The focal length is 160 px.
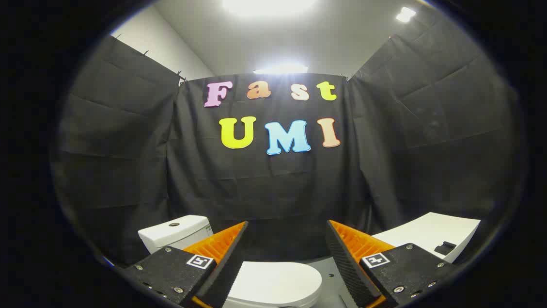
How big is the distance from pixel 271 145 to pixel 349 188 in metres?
0.74

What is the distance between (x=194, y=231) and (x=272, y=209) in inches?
27.83

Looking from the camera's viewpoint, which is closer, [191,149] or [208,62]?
[191,149]

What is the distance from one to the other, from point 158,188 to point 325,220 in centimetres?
133.0

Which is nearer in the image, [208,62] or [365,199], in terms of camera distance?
[365,199]

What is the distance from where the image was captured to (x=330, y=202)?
3.622ft

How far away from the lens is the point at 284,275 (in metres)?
0.46

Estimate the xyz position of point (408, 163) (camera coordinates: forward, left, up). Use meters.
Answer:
(0.714, -0.823, -0.065)

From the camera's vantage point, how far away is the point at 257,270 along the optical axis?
51.2 centimetres

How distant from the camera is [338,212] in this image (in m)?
1.08

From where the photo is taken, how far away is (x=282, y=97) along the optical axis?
1.48m

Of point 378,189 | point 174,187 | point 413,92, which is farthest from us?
point 174,187

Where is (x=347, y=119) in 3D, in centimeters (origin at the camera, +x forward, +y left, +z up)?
(135.1, -68.5, 37.3)

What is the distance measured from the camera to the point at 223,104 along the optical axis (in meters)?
1.49

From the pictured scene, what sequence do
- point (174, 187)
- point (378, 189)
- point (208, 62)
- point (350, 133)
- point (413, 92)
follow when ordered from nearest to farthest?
1. point (413, 92)
2. point (378, 189)
3. point (174, 187)
4. point (350, 133)
5. point (208, 62)

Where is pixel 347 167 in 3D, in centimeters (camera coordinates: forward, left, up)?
(119.1, -60.1, -12.2)

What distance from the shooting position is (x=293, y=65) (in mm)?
3197

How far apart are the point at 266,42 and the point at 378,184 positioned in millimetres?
3471

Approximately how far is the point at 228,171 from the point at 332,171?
0.82 meters

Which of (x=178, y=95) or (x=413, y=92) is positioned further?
(x=178, y=95)

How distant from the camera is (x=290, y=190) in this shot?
1.14 meters

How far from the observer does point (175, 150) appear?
3.965 ft

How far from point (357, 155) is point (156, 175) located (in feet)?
5.40
